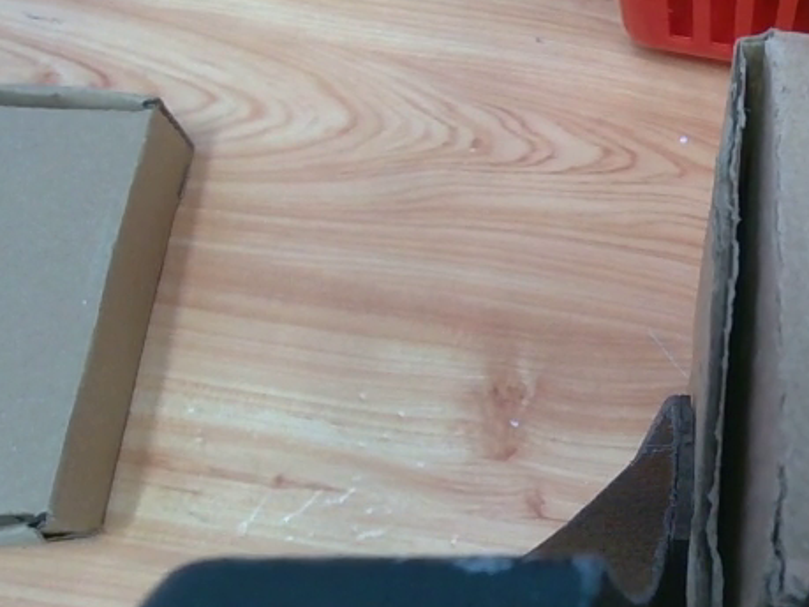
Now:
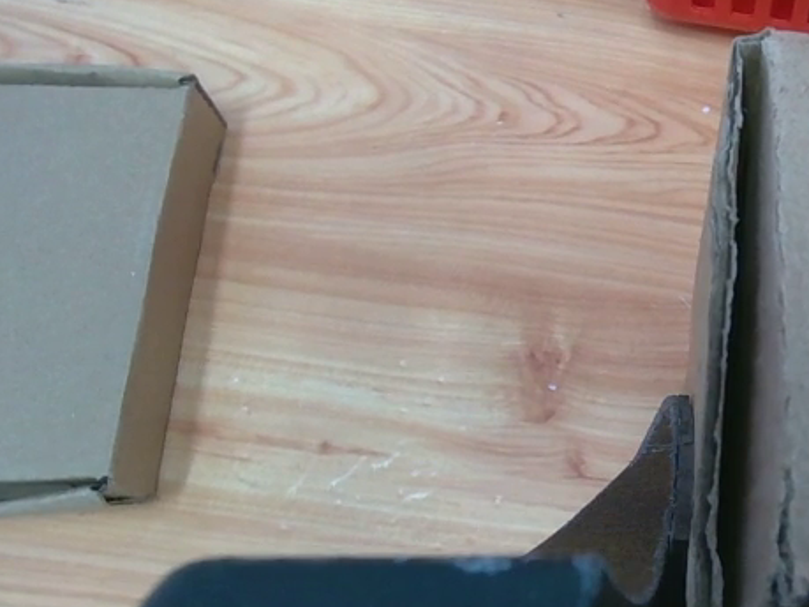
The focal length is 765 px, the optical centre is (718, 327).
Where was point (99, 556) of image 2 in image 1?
[40, 591]
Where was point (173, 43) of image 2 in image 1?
[144, 62]
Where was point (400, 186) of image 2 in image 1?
[369, 213]
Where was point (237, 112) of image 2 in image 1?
[205, 134]
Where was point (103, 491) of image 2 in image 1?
[40, 528]
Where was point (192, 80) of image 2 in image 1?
[157, 103]
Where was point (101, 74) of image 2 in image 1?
[64, 96]
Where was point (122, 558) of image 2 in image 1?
[65, 593]
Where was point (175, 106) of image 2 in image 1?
[137, 129]
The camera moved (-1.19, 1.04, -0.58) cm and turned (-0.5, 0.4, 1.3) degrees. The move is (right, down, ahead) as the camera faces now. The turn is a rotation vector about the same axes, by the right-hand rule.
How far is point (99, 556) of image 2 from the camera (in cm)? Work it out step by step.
Same point in image 1: (40, 591)
Lens distortion: too large to triangulate
Depth by eye ≈ 21.4 cm
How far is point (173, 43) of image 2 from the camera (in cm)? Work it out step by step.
Same point in image 1: (144, 62)
Lens distortion: too large to triangulate
Depth by eye ≈ 27.2 cm
